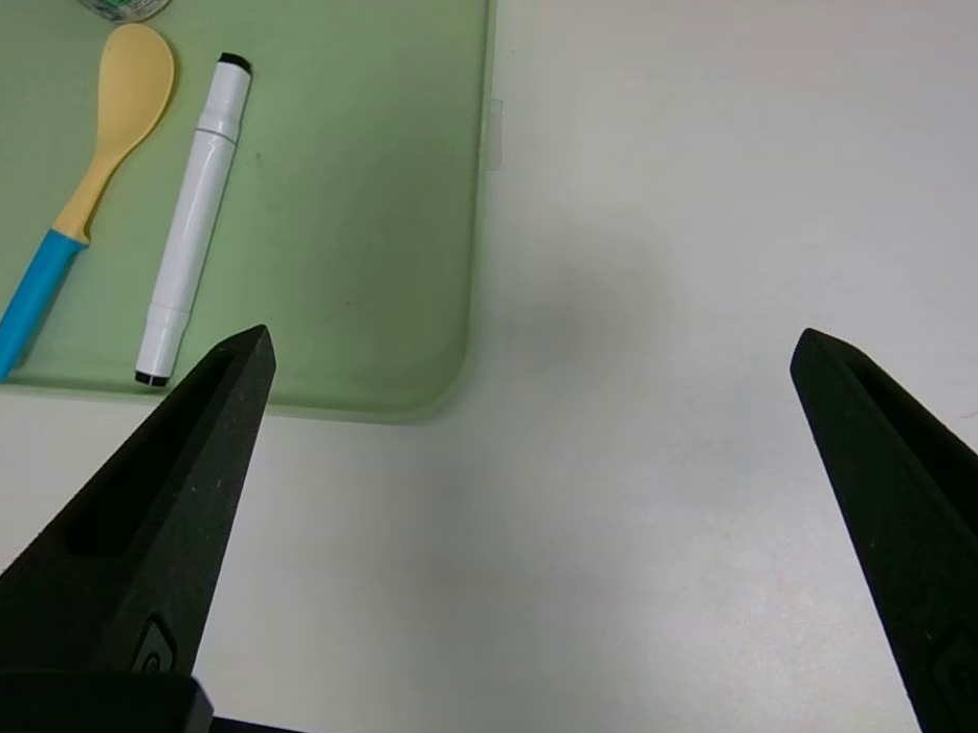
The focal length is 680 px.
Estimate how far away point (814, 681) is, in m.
0.264
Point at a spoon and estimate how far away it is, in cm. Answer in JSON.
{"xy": [80, 198], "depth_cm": 32.3}
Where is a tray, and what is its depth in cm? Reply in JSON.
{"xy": [382, 280], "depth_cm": 30.2}
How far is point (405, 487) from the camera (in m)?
0.297
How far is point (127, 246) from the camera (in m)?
0.325
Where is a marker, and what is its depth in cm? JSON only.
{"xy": [195, 219], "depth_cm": 30.7}
